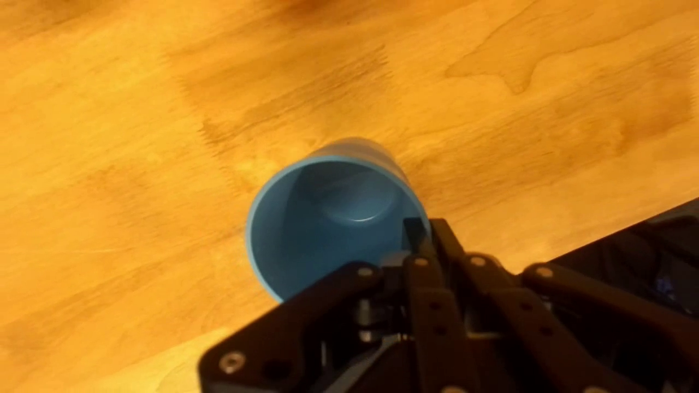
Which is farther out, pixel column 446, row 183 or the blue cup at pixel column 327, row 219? pixel column 446, row 183
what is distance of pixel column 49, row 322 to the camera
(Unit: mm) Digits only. 302
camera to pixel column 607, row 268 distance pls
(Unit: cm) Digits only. 111.2
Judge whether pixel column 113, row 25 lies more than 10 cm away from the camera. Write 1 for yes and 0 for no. 1
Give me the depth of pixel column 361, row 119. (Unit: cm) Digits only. 27.9
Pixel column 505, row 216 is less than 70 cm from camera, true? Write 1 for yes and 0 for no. 1
